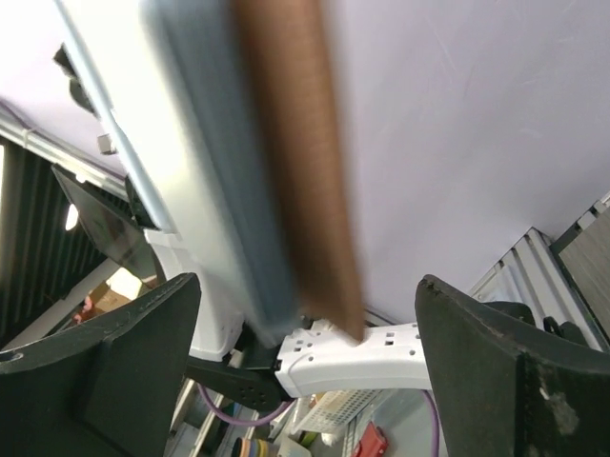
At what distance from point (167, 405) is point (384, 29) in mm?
552

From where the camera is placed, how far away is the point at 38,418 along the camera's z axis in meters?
0.063

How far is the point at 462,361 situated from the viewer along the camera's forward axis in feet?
0.333

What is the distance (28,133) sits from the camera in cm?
72.4

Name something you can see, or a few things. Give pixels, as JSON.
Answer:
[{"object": "blurred holder", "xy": [294, 162]}]

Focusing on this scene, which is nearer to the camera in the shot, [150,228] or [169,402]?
[169,402]

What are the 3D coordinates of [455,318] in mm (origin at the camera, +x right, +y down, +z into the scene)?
(39, 24, 106)

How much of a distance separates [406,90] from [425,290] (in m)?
0.502

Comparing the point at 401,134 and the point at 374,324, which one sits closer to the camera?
the point at 401,134

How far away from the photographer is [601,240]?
487 millimetres

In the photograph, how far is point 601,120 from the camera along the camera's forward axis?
0.543 metres

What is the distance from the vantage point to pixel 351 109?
0.606 m

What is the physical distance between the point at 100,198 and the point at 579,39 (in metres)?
0.687

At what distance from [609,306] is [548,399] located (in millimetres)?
467

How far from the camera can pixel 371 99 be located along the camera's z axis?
1.949 feet

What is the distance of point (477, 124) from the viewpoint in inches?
22.85

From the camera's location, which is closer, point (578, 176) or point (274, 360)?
point (274, 360)

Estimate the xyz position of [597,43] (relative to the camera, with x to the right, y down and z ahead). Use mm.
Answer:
(364, -231, 504)
